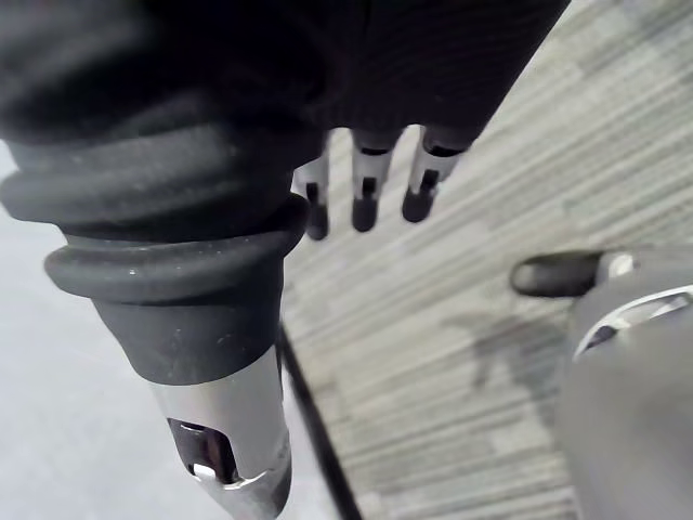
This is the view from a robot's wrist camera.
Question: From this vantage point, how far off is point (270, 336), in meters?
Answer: 0.071 m.

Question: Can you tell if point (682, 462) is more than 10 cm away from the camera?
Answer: yes

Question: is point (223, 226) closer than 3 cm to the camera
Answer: no

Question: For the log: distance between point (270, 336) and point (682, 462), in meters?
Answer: Around 0.187 m.

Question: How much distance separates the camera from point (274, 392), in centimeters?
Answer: 8.0 cm from the camera.

